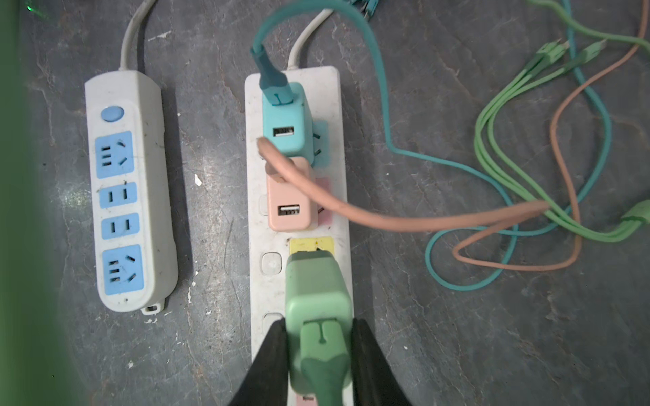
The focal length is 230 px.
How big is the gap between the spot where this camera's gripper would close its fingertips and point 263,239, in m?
0.093

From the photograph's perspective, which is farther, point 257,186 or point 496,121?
point 496,121

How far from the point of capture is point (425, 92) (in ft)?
0.672

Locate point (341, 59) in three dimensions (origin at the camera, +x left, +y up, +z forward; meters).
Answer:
(-0.022, 0.125, 0.214)

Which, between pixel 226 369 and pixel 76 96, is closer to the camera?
pixel 226 369

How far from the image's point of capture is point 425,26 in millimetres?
210

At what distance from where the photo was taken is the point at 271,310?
0.171m

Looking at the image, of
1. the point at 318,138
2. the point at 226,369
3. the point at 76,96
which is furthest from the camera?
the point at 76,96

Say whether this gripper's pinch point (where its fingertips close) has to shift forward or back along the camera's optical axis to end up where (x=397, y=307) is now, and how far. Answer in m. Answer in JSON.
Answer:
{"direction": "forward", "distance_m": 0.098}

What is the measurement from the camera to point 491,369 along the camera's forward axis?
0.599ft

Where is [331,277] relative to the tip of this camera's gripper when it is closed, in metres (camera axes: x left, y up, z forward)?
(-0.007, 0.021, 0.000)

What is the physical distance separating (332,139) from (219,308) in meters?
0.170

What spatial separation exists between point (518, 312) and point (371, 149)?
0.174 meters

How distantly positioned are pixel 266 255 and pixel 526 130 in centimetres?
24.1

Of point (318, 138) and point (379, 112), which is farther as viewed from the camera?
point (379, 112)

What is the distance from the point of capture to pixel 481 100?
0.659ft

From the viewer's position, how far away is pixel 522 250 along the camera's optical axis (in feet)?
0.619

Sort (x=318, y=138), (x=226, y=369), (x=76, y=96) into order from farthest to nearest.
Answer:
(x=76, y=96)
(x=226, y=369)
(x=318, y=138)

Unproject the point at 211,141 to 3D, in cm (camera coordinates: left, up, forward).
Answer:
(10.1, 5.3, 21.6)

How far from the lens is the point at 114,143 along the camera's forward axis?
0.630ft

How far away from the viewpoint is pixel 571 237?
18.7cm

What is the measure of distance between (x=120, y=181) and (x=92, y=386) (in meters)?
0.179

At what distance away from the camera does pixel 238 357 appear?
198mm

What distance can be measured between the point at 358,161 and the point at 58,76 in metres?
0.318

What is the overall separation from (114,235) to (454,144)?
11.62 inches

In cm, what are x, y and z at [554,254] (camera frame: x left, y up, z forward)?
(-19.5, -4.1, 18.7)

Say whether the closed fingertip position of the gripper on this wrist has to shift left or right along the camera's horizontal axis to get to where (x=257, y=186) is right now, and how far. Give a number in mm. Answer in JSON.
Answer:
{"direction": "left", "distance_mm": 46}
